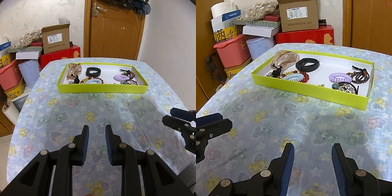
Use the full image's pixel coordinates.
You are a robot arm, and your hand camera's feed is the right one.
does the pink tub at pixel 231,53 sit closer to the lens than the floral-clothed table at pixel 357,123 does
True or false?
false

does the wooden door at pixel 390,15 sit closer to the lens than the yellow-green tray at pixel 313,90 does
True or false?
false

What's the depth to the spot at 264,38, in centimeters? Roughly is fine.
It's about 81 centimeters away.

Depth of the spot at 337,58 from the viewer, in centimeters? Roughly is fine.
35 centimeters from the camera.

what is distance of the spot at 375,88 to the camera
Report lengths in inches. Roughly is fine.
I'd say 10 inches.

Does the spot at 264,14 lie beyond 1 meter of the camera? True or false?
false

